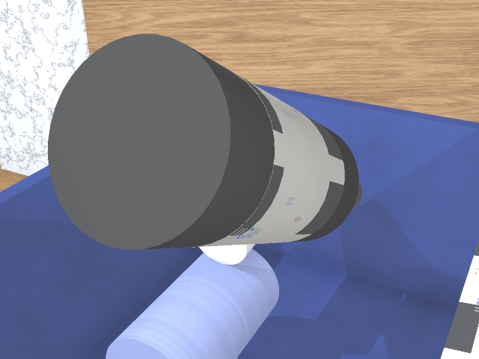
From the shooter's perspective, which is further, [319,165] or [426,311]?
[426,311]

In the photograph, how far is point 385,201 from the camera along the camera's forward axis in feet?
1.620

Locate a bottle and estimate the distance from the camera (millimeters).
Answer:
[191,154], 192 millimeters

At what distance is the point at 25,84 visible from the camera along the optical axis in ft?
8.045

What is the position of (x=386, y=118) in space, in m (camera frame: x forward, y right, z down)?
(0.461, 0.117, -0.049)

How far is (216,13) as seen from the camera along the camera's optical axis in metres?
2.922

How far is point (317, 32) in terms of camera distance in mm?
2984

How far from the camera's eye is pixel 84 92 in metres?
0.212

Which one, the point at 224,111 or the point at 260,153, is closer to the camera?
the point at 224,111

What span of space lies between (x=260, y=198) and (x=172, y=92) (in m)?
0.054

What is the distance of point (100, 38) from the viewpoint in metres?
2.967

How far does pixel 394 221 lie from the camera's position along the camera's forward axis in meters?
0.497

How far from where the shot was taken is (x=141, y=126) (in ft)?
0.658

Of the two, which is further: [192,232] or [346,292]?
[346,292]

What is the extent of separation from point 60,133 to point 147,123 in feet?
0.124

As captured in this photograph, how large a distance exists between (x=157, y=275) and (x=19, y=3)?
2.075m

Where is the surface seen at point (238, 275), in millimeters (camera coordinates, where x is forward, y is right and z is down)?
(389, -1, 65)

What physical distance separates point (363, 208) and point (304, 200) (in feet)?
0.827
